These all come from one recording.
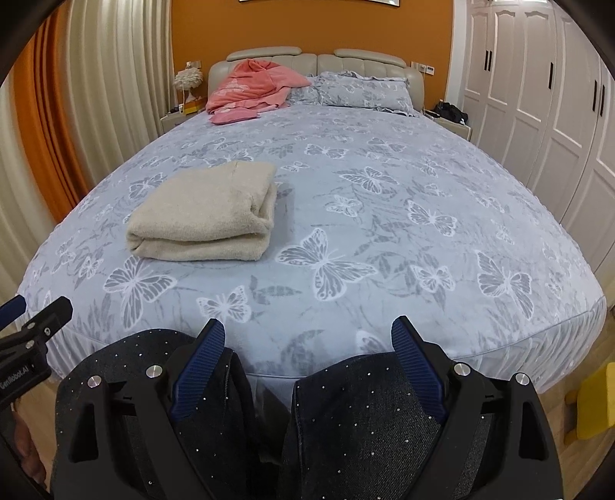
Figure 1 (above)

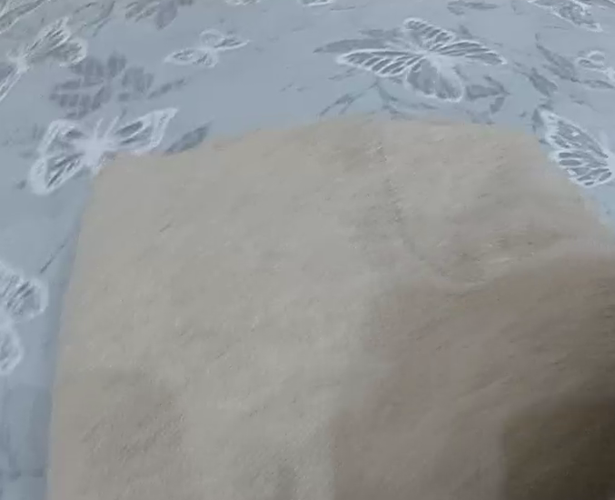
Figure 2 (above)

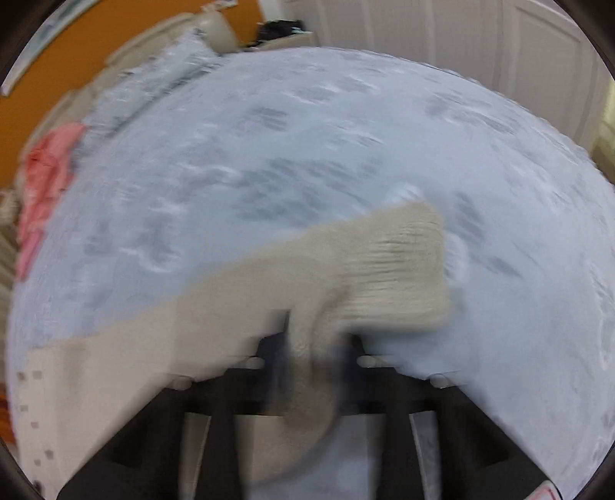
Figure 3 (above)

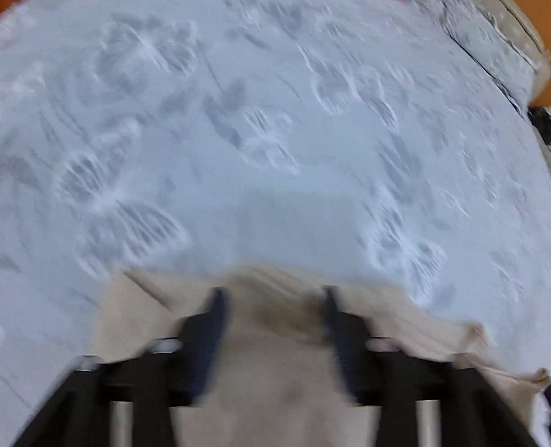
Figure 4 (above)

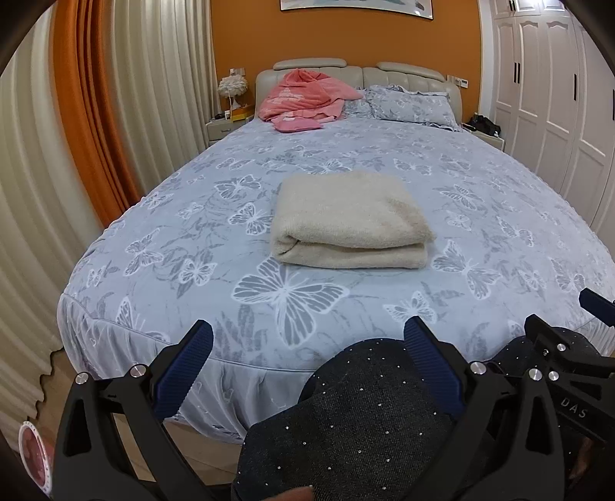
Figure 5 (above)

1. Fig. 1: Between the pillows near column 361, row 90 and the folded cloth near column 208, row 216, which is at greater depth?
pillows
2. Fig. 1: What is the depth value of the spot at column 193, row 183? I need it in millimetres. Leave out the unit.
362
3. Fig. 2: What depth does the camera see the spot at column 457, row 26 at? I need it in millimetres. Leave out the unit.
473
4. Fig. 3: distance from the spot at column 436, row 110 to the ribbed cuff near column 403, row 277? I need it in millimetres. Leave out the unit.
228
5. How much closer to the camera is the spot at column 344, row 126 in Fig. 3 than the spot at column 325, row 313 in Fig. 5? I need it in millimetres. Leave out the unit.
54
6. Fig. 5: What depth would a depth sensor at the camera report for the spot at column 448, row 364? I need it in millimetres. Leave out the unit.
67
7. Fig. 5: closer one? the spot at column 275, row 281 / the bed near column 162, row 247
spot at column 275, row 281
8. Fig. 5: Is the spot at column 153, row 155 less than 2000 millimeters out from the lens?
Yes
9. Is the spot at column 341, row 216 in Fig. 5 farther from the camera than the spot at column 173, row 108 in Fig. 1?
No
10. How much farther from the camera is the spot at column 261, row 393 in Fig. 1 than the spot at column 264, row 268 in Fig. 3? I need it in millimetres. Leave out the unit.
59
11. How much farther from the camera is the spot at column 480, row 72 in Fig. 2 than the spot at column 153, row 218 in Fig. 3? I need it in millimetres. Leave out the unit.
195
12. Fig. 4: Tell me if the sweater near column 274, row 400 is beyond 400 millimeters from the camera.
No
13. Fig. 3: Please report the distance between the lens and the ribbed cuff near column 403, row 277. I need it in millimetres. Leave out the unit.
125
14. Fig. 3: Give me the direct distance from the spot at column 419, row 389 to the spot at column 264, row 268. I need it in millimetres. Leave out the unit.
114
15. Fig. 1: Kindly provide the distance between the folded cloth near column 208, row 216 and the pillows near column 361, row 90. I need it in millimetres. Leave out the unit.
1489
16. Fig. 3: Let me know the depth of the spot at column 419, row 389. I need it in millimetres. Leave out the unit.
69
